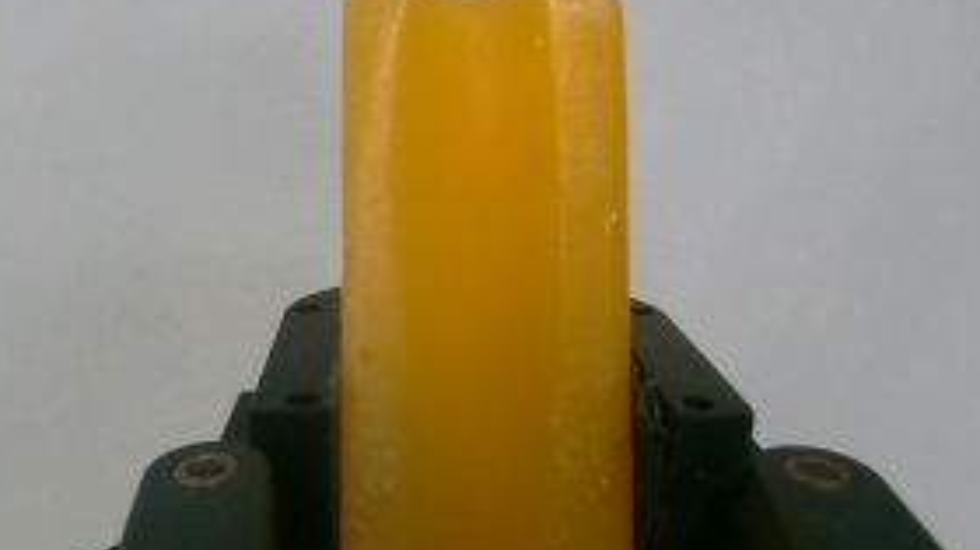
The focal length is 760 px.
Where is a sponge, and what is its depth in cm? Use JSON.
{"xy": [484, 387], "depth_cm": 8.3}
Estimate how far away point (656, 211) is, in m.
0.201
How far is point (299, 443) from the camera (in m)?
0.082
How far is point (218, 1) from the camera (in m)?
0.199
